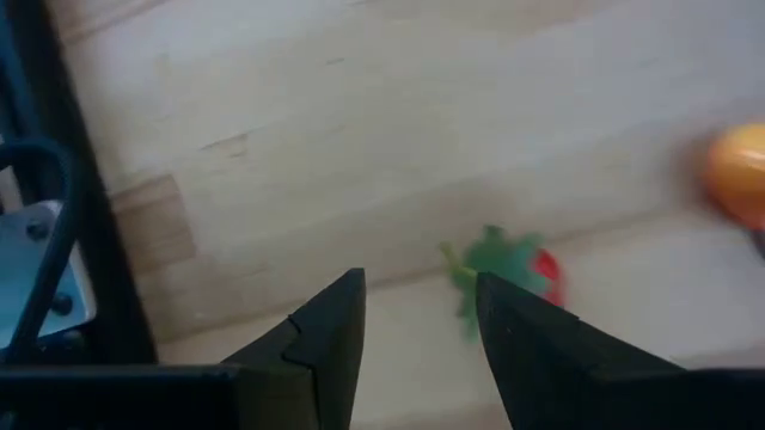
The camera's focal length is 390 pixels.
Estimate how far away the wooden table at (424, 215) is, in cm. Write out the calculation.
Real size ~ 24.3 cm
Endpoints: (116, 215), (715, 215)
Size in pixels = 715 - 116 = 599 px
Distance from the camera = focal length * real size / size in pixels = 390 * 24.3 / 599 = 15.8 cm
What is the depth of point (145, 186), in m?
0.17
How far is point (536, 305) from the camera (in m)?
0.08
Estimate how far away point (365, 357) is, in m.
0.16
